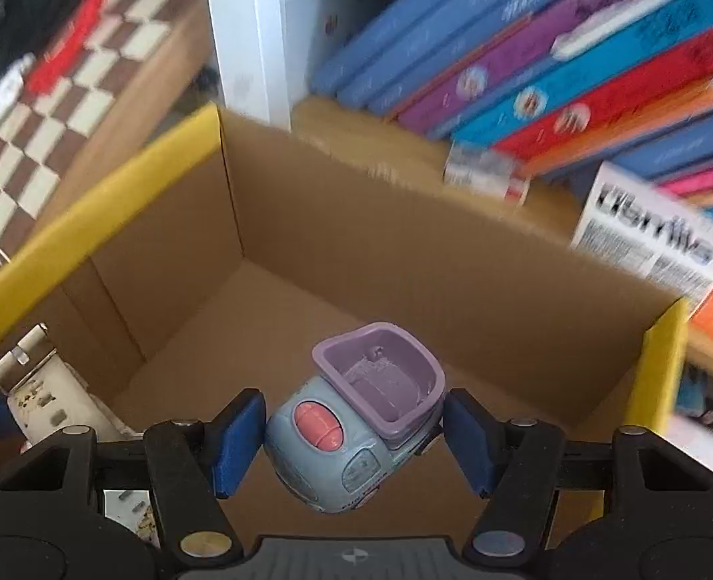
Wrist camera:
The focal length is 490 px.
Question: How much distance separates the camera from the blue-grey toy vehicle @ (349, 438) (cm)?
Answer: 11.9

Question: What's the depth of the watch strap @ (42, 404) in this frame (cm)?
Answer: 10.7

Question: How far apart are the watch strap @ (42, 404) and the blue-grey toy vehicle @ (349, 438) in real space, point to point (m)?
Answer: 0.080

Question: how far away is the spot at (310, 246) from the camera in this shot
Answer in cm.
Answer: 26.5

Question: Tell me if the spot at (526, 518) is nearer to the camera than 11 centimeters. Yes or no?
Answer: Yes

